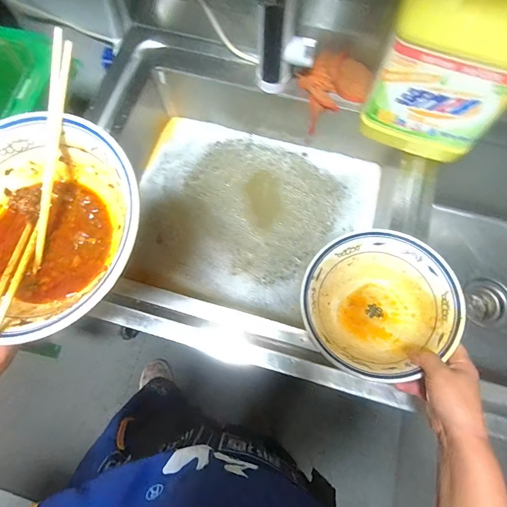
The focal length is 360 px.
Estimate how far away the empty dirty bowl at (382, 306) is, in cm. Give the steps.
Endpoints: (299, 306), (466, 306)
Real span ≈ 23.0 cm
Span in the image = 466 - 299 = 167 px
Distance from the camera = focal length · real span / span in the image = 360 · 23.0 / 167 = 49.6 cm
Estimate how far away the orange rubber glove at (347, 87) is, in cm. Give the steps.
Endpoints: (344, 52), (309, 135)
Real span ≈ 16.7 cm
Span in the image = √((344 - 309)² + (135 - 52)²) = 90 px
Distance from the camera = focal length · real span / span in the image = 360 · 16.7 / 90 = 66.8 cm
